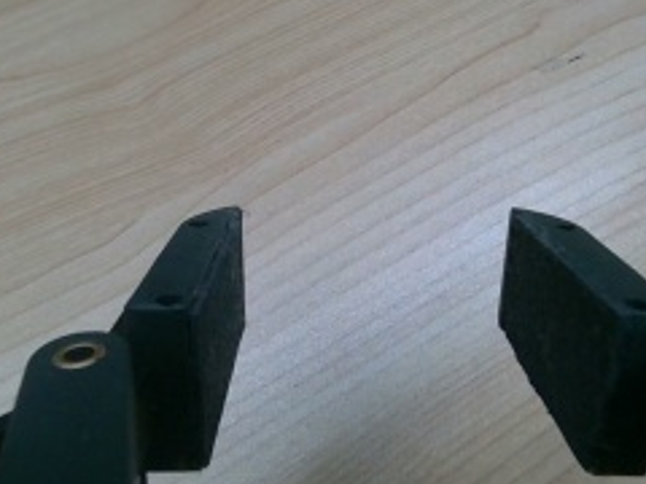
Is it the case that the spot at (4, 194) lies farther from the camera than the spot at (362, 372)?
yes

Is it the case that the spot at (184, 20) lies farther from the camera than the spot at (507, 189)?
yes

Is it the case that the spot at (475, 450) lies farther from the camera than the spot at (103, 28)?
no

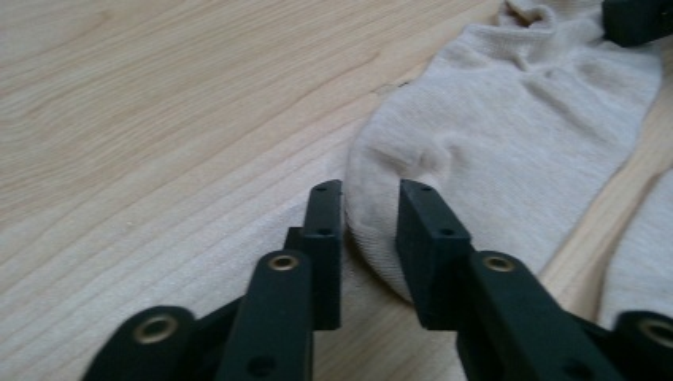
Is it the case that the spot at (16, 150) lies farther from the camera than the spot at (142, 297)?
yes

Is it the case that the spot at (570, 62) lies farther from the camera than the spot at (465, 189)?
yes

